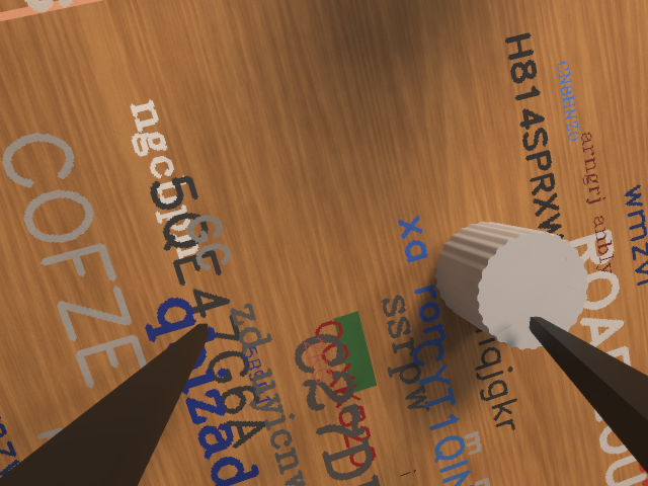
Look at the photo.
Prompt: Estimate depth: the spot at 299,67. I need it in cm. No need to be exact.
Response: around 15 cm

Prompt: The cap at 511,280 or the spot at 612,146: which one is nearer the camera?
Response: the cap at 511,280

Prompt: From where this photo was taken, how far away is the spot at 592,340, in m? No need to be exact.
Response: around 0.18 m

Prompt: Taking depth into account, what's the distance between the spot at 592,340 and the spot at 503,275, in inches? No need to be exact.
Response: around 3 in

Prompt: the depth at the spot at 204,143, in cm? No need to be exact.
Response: around 15 cm

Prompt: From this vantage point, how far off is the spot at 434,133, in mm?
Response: around 158 mm

